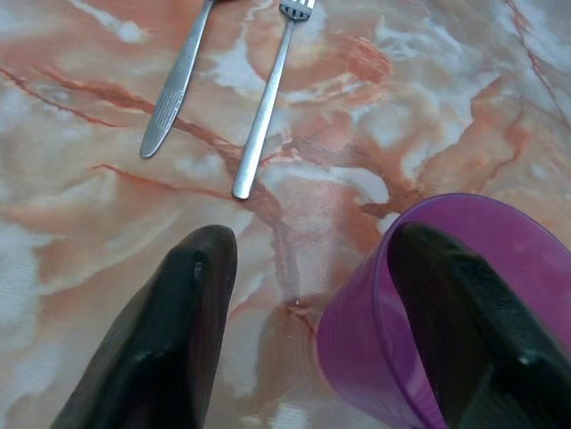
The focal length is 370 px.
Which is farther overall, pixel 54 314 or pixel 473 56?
pixel 473 56

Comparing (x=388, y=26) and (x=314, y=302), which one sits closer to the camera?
(x=314, y=302)

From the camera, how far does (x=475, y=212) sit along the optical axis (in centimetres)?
11.8

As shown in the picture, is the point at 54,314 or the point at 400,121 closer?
the point at 54,314

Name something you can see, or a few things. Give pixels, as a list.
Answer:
- cup [375, 340]

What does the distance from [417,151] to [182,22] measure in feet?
0.56

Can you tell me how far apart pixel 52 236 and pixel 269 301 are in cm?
9.8

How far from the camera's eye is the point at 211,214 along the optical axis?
178 mm

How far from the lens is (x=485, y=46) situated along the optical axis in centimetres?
31.4

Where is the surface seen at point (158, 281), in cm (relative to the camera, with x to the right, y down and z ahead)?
(-2.6, 1.3, 7.2)

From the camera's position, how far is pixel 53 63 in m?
0.19

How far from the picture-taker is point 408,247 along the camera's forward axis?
92 mm

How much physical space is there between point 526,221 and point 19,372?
0.603ft

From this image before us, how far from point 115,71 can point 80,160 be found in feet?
0.20

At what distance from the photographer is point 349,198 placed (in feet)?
0.67

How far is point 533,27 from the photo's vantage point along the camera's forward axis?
0.35 m

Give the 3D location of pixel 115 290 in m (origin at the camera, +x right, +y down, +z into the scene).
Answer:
(-0.073, 0.032, 0.152)

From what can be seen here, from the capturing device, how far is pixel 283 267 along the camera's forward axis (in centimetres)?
17.7
